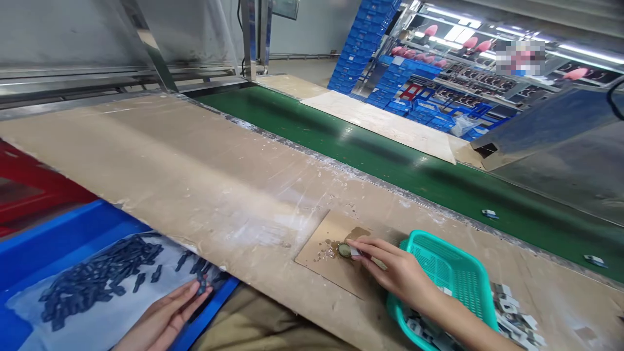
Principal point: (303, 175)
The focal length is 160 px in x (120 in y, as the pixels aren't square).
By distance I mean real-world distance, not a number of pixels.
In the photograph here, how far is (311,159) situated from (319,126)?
272mm

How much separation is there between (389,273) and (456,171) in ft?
2.33

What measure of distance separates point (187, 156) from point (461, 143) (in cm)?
136.4

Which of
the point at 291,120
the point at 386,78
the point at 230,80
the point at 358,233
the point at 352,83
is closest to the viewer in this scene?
the point at 358,233

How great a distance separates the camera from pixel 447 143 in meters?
0.86

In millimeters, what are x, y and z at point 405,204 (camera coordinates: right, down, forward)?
(291, 111, 444)

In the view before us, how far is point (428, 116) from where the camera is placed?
112.63 inches

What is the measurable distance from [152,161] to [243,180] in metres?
0.21

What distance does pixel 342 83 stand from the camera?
2648 millimetres

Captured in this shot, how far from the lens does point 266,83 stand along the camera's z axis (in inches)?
33.00

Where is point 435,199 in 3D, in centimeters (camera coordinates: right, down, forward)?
(41.5, 10.0, 48.6)

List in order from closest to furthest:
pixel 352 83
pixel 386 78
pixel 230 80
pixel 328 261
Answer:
1. pixel 328 261
2. pixel 230 80
3. pixel 386 78
4. pixel 352 83

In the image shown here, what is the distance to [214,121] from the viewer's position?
19.89 inches

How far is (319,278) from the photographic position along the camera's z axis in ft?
0.89

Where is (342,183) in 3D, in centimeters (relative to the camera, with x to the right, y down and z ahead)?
(11.2, 3.0, 44.3)

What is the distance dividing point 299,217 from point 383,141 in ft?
1.94

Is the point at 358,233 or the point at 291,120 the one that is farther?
the point at 291,120

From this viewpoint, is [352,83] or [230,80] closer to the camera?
[230,80]

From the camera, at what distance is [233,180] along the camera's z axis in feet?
1.21

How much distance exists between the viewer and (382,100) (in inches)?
106.86

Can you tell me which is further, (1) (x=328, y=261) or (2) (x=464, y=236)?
(2) (x=464, y=236)

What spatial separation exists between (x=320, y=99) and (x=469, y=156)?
883 mm

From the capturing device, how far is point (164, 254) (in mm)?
411
